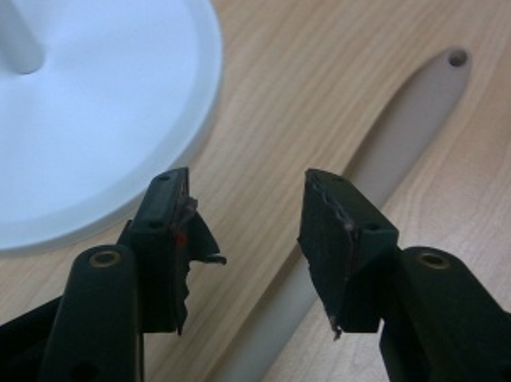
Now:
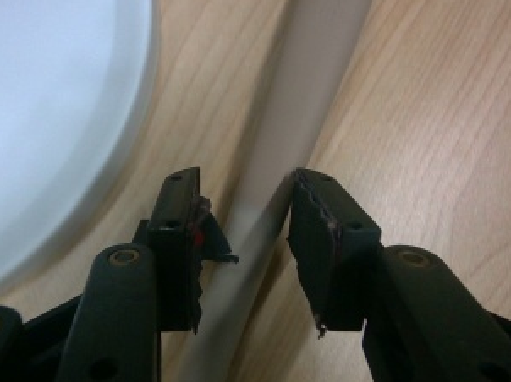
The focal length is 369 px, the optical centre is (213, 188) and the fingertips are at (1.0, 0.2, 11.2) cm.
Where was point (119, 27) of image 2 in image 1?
[199, 67]
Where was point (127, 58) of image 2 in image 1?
[203, 86]
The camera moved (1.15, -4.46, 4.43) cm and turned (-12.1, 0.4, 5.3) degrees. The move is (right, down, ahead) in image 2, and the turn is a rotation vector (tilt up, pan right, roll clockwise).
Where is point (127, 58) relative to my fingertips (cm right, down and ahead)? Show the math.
In image 1: (203, 86)
Lens distortion: small
Without the rotation = (203, 86) rotated by (12.1, -0.4, -5.3) degrees = (185, -3)
Shift in y = -3 - 58 = -61 px
Pixels from centre = -3 - 188 = -191 px
Depth = (focal length * move down - pixels from centre * move ahead) / shift = (369 * (-4.46) - (-191) * 4.43) / (-61) = (-1645.74 - (-846.13)) / (-61) = -799.61 / (-61) = 13.1 cm
Right of the camera = (x - centre x) * depth / focal length = (127 - 213) * 13.1 / 369 = -3.1 cm
Down from the camera = (y - centre y) * depth / focal length = (58 - 188) * 13.1 / 369 = -4.6 cm
Offset = (right, down, depth) - fingertips = (-3.1, -4.6, 13.1) - (1.0, 0.2, 11.2) = (-4.1, -4.8, 1.9) cm
If I closed now, would that point be between the fingertips? no
